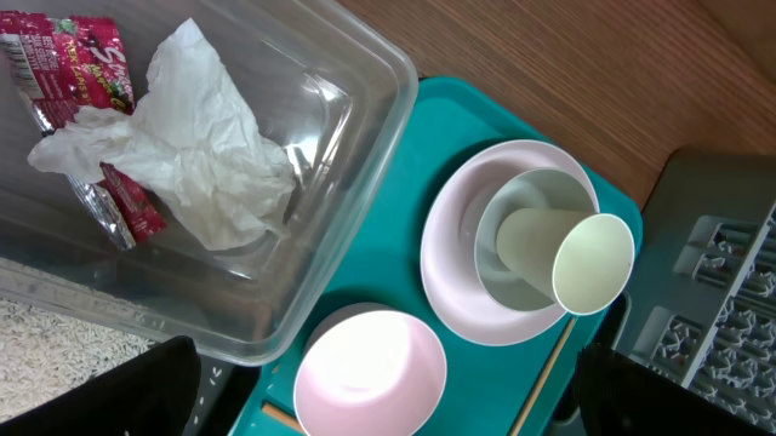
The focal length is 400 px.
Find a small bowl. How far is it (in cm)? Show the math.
Position in the image: (372, 368)
Opposite edges: (300, 369), (446, 369)
Apparent size = 446 − 300 = 146 px
Actual size ≈ 11.7 cm
Distance from the camera = focal length × actual size / apparent size = 400 × 11.7 / 146 = 32.1 cm
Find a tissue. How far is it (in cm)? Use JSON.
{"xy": [187, 145], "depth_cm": 23.9}
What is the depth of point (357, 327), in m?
0.323
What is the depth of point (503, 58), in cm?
33.8
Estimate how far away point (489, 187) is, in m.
0.344
